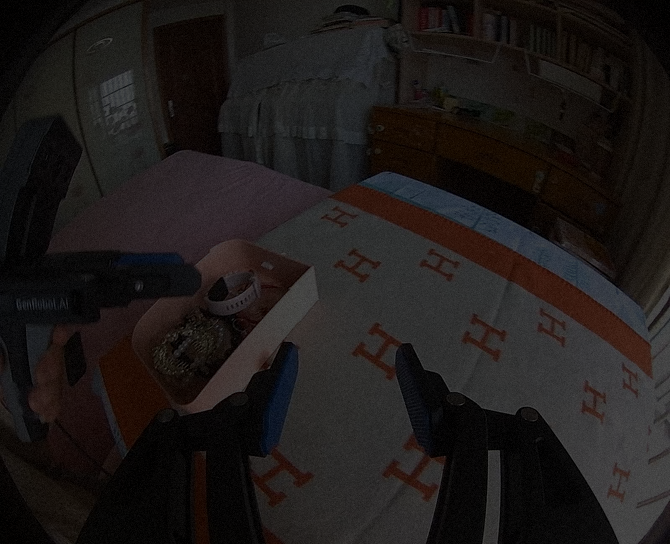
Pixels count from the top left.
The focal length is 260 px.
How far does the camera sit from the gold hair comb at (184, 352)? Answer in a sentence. The gold hair comb at (184, 352) sits about 22.0 cm away.
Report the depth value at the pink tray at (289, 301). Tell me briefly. Maybe 23.2 cm.
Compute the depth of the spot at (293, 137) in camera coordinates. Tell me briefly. Close to 134.3 cm.
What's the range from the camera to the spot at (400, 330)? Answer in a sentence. Its depth is about 25.1 cm.
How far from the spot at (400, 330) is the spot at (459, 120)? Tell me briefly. About 114.2 cm apart.
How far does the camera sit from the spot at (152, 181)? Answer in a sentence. It's 103.5 cm away.
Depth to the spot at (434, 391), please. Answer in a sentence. The spot at (434, 391) sits about 8.0 cm away.
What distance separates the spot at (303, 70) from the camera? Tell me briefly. Estimated at 112.1 cm.
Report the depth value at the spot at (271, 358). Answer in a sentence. Its depth is about 23.0 cm.
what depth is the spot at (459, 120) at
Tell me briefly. 90.8 cm.
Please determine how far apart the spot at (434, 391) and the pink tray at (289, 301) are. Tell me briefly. Best guess: 17.4 cm.
